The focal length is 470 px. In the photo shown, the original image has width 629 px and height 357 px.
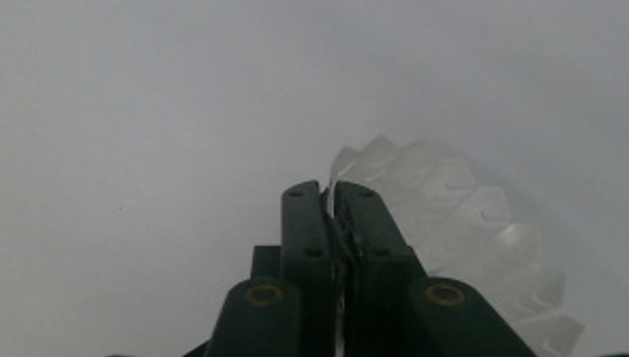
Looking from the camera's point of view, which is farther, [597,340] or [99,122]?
[99,122]

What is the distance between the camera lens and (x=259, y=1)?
178 millimetres

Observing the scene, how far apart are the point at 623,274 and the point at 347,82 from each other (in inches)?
4.47

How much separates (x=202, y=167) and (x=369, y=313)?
108 mm

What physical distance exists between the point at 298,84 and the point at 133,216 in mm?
78

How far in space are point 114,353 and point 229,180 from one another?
75mm

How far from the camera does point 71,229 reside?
16.9 centimetres

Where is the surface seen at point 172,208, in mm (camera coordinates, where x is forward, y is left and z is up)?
(168, 52, -11)

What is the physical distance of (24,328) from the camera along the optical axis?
0.16 m

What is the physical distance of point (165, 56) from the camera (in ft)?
0.58

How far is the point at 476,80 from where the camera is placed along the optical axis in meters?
0.17

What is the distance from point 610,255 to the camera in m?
0.16

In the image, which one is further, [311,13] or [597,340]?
[311,13]

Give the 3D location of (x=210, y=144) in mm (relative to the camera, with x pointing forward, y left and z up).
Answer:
(171, 39, 13)

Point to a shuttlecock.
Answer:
[478,244]

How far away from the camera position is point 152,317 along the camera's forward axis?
16.3 cm

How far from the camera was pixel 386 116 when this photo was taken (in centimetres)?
16.9
